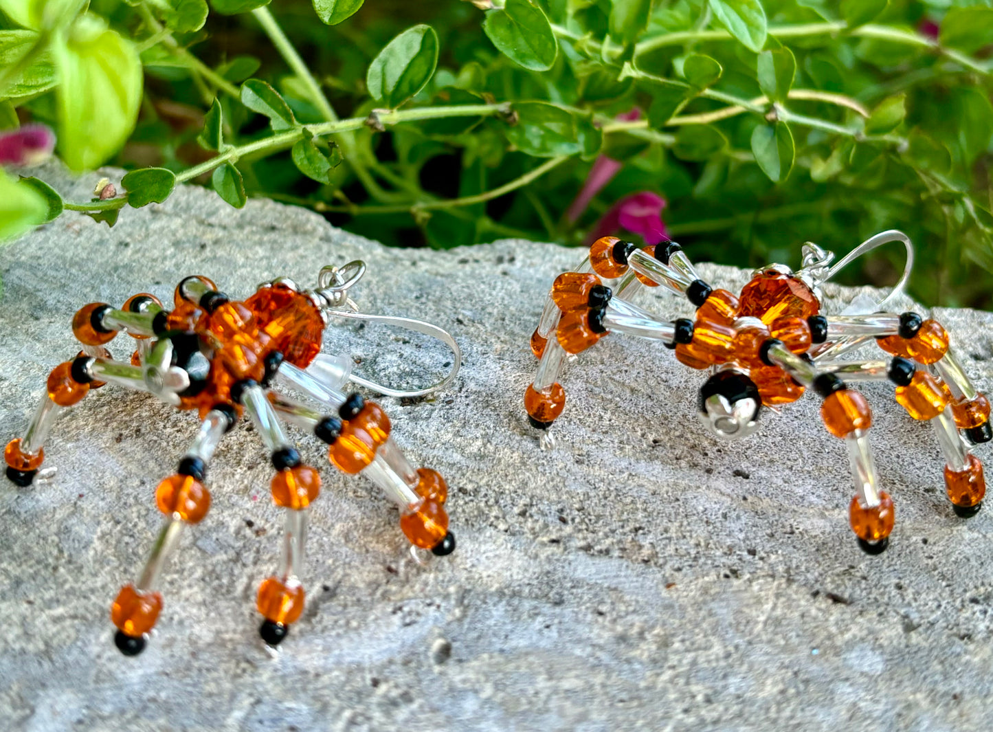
| longest side of the green leaf @ (95,93) (centimetres) | 1.0 |
| the green leaf @ (95,93) depth (from camera) (centimetres) | 9.9 |
| distance camera to the translucent orange faceted bead @ (776,298) (centimetres) | 12.8 |
| spatial distance the green leaf @ (95,93) to the translucent orange faceted bead @ (776,298) (centimetres) | 6.2 |
